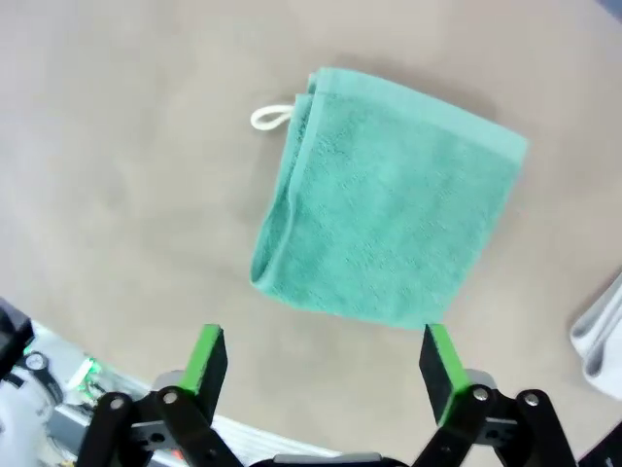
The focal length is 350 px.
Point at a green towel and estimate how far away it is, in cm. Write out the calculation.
Position in the image: (389, 229)
Edges: (277, 175), (490, 236)
Apparent size = √((490 − 277)² + (236 − 175)²) = 222 px
Physical size ≈ 16.1 cm
Depth = focal length × physical size / apparent size = 350 × 16.1 / 222 = 25.4 cm
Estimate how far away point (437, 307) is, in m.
0.27
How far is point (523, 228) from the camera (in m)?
0.27
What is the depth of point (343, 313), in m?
0.27
